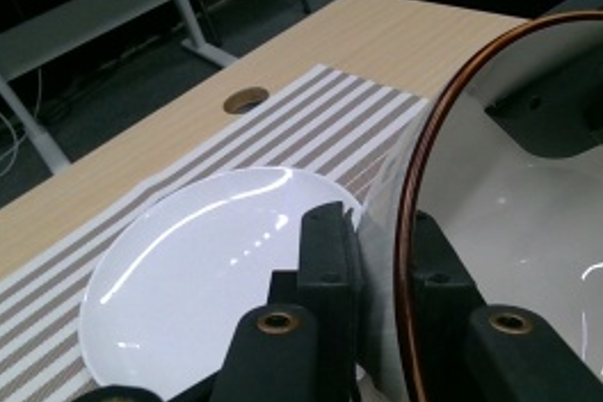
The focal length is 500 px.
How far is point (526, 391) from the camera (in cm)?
5.3
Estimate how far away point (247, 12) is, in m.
2.359
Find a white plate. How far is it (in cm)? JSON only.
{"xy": [181, 272], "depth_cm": 35.2}
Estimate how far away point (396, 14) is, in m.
0.579
